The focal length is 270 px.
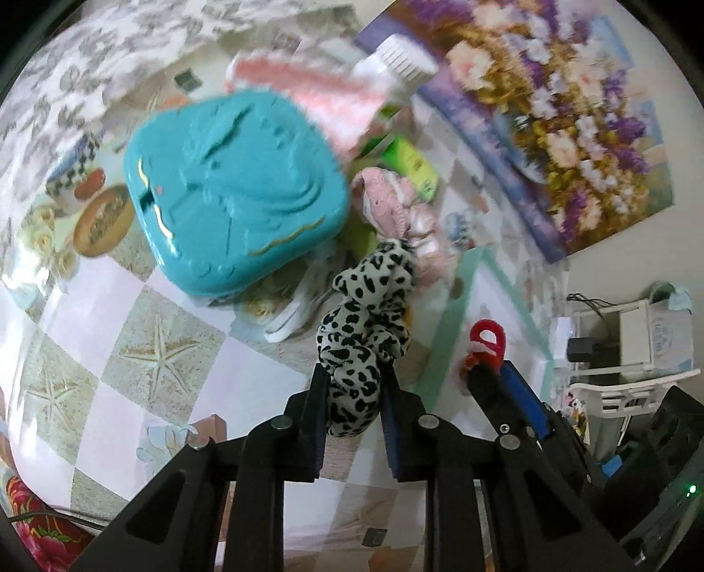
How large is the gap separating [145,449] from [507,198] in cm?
56.8

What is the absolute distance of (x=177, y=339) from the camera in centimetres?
13.4

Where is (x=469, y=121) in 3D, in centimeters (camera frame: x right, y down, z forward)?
(18.8, -28.6, 32.7)

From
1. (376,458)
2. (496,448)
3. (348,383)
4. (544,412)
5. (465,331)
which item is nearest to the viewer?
(496,448)

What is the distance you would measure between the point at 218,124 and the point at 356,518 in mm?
266

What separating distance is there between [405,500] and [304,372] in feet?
0.534

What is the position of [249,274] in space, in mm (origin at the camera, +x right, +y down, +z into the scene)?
(-33, -9, 84)

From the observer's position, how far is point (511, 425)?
10.7 centimetres

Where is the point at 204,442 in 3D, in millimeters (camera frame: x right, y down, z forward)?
(-43, 41, 63)

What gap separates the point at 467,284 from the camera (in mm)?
259

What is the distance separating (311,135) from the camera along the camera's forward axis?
98 millimetres

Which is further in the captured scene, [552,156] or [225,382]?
[552,156]

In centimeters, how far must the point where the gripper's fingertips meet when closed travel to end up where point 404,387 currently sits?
10.6

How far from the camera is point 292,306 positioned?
0.177 metres

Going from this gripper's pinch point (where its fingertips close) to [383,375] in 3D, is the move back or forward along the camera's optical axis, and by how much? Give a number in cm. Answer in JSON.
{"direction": "back", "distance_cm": 2.6}

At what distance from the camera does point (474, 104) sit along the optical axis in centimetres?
30.0

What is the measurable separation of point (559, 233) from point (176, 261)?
24.21 inches

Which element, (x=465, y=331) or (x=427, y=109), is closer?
(x=465, y=331)

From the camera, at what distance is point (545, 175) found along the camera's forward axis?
34.7cm

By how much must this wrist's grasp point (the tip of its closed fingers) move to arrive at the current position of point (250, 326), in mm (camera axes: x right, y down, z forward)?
(-63, -20, 29)

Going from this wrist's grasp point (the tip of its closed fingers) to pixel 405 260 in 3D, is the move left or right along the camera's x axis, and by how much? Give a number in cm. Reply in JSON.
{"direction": "right", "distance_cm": 2.4}

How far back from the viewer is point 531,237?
1.468 feet

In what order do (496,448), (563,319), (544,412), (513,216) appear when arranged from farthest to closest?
1. (563,319)
2. (513,216)
3. (544,412)
4. (496,448)

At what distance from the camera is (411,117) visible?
28.5 centimetres

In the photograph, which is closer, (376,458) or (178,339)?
(178,339)

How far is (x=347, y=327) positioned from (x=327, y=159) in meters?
0.071

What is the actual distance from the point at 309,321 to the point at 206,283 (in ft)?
0.363
